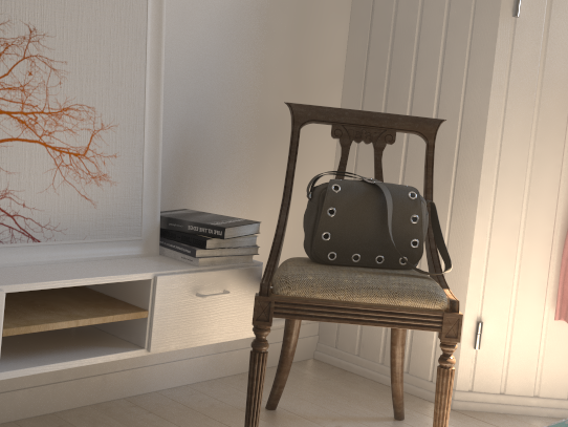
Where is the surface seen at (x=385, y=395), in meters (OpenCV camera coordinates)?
(0.32, 0.57, 2.96)

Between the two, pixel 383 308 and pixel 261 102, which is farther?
pixel 261 102

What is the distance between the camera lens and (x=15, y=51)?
2.23m

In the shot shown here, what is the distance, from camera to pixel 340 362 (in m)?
3.21

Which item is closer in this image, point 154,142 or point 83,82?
point 83,82

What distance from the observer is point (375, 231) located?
2.42 meters

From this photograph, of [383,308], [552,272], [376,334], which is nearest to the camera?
[383,308]

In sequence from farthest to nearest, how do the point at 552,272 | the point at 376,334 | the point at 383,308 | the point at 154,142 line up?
1. the point at 376,334
2. the point at 552,272
3. the point at 154,142
4. the point at 383,308

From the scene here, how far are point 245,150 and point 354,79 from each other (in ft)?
1.64

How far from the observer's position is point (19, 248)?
228cm

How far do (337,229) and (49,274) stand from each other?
71cm

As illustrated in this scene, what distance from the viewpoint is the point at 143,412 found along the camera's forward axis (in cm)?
264

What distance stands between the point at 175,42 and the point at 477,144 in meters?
0.96

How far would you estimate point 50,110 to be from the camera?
7.58ft

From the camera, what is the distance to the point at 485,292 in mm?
2842

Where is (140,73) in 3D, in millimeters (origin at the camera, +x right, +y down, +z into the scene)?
(-378, -372, 2485)

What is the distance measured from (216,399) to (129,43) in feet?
3.51

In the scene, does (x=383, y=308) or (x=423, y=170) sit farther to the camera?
(x=423, y=170)

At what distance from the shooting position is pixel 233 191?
292 centimetres

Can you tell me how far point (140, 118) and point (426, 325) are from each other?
93 cm

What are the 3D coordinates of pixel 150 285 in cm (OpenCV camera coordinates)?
(-33, 18, 234)

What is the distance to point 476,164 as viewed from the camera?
281 cm

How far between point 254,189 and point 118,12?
0.79 m
